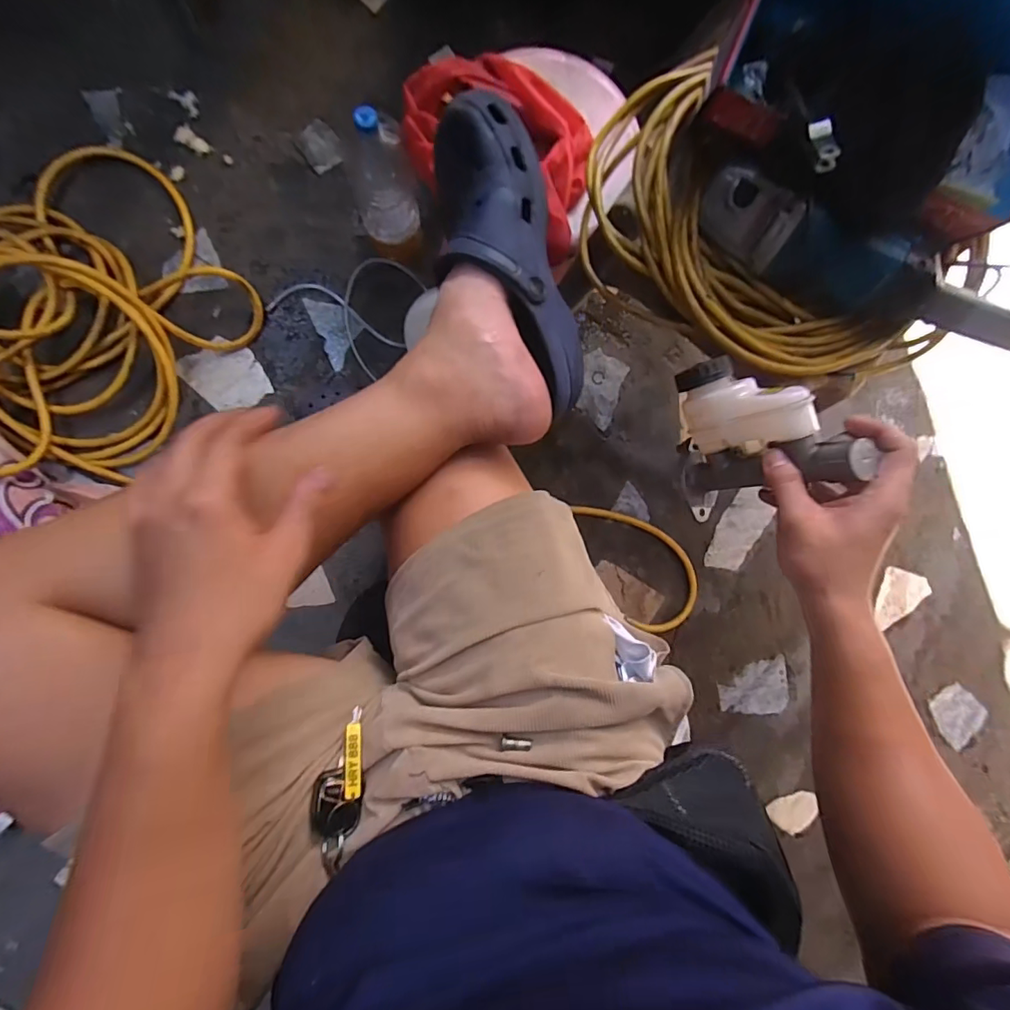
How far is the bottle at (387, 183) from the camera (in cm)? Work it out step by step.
Edge pixels: (367, 104), (399, 261)
True size ~ 25.9 cm
Apparent size = sqrt((399 - 367)**2 + (261 - 104)**2) = 160 px
Focal length ~ 510 px
Depth = focal length * true size / apparent size = 510 * 25.9 / 160 = 82.6 cm
